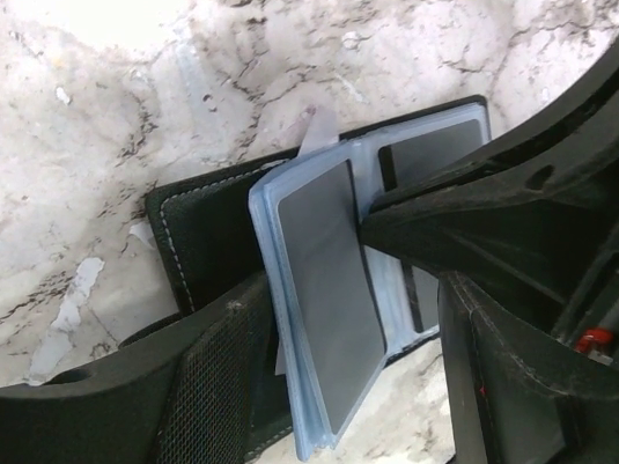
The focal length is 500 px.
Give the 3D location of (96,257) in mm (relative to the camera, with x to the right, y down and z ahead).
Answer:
(-61, 7, 156)

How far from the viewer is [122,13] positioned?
0.148 m

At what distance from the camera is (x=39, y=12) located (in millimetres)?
139

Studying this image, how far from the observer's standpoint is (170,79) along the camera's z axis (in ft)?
0.518

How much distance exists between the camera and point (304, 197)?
0.554ft

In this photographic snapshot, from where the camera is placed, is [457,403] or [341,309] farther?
[341,309]

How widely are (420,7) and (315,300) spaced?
0.420 ft

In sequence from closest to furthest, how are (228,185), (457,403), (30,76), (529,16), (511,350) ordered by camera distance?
(511,350)
(457,403)
(30,76)
(228,185)
(529,16)

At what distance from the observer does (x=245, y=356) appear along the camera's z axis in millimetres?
120

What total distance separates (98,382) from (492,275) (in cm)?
13.1

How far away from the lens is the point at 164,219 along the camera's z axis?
0.162 metres

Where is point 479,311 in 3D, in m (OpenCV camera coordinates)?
(0.037, 0.017, 0.104)

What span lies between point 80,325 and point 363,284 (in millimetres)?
98

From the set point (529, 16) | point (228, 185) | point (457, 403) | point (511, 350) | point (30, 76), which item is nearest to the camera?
point (511, 350)

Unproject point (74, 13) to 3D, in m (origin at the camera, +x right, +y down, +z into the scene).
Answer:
(-0.062, -0.059, 0.143)

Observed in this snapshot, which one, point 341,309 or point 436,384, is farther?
point 436,384

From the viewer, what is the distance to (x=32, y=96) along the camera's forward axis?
5.56 inches

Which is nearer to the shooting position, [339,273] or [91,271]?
[91,271]

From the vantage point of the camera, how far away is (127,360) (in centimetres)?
8.8

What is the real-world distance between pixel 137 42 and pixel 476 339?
0.125 metres

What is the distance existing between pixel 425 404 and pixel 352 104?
0.487 feet

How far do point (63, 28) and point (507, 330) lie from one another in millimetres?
136

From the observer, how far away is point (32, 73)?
0.460 ft
